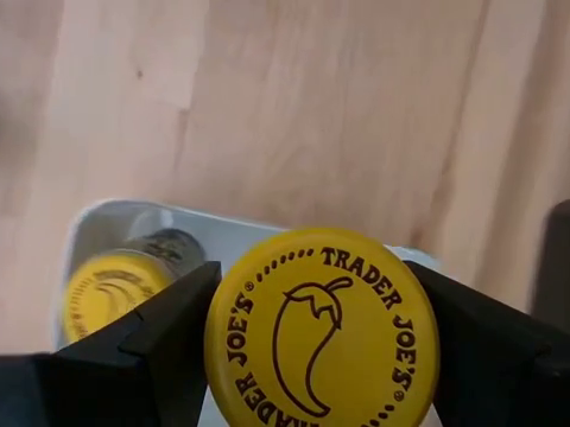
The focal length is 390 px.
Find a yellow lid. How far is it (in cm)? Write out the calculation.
Position in the image: (322, 345)
Opposite edges: (206, 327), (436, 327)
Apparent size = 436 - 206 = 230 px
True size: about 4.6 cm
Distance = focal length * true size / apparent size = 390 * 4.6 / 230 = 7.8 cm
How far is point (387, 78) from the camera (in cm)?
27.5
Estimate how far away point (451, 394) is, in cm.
7.8
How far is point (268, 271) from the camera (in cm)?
7.7
